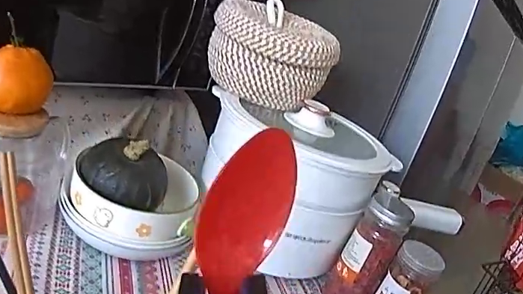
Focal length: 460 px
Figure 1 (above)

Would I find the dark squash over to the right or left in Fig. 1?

left

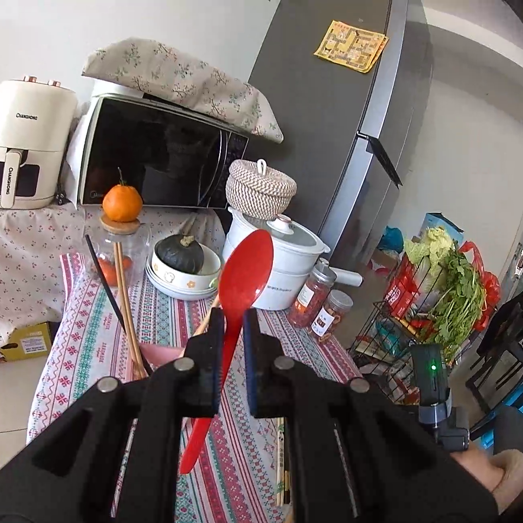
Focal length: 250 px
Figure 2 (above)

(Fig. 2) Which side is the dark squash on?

left

